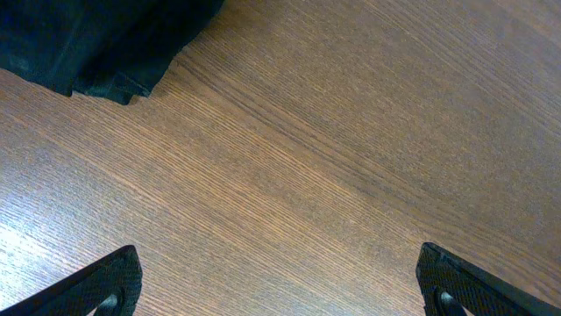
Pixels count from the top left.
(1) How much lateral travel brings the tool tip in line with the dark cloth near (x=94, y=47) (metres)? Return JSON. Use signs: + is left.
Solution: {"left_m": 0.12}
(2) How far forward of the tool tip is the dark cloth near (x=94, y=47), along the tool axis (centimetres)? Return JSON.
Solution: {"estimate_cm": 12}
